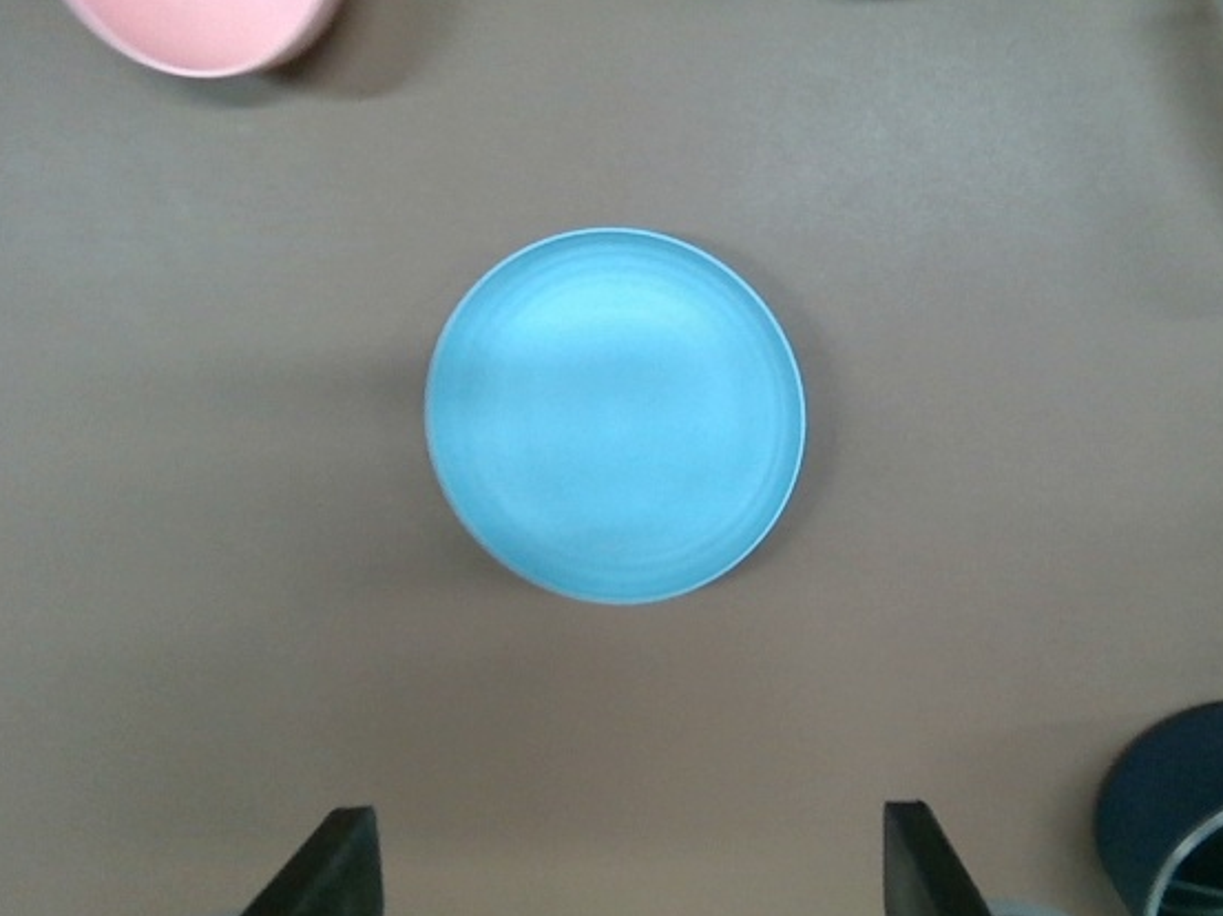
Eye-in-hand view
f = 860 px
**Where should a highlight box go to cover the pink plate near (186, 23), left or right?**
left

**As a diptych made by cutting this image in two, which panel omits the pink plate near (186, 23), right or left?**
right

